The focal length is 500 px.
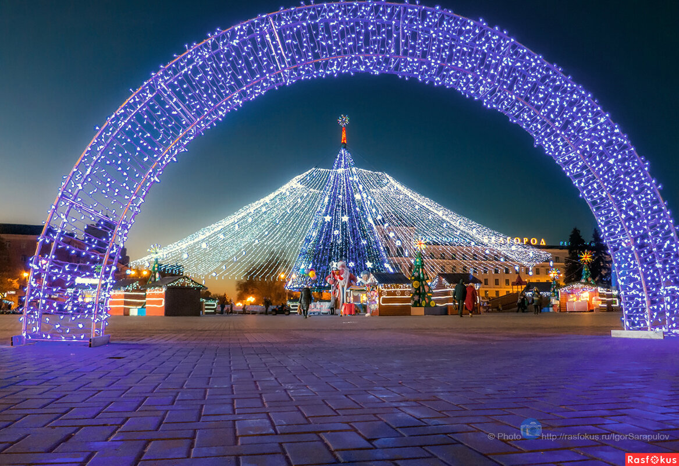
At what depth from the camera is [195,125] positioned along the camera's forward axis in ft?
26.6

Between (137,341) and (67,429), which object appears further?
(137,341)

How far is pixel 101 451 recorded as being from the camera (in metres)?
2.27

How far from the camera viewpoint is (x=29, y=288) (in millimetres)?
7547

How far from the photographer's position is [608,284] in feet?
220

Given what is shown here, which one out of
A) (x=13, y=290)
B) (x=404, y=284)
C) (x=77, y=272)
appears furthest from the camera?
(x=13, y=290)

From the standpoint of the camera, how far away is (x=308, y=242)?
36.0 metres

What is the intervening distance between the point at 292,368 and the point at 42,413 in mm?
2481

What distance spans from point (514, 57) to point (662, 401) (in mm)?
6884

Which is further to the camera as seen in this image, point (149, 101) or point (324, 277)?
point (324, 277)

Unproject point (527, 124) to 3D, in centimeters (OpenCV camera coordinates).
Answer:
(350, -202, 934)

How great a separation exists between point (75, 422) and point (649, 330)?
9256 millimetres

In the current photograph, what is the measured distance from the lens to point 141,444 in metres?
2.39

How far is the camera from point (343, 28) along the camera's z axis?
28.1ft

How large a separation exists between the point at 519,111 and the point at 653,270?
373cm

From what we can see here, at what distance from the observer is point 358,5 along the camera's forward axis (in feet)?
27.5

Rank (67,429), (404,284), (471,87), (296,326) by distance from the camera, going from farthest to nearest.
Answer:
(404,284) → (296,326) → (471,87) → (67,429)

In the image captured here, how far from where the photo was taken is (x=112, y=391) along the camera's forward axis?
12.3 feet

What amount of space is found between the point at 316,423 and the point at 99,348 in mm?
5419

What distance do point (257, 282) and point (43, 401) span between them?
73.4 m

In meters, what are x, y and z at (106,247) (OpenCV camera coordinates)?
(-3.62, 0.23, 7.82)

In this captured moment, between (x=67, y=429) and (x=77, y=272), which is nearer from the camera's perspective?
(x=67, y=429)

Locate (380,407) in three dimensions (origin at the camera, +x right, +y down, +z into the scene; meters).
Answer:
(0.26, 1.11, 3.20)
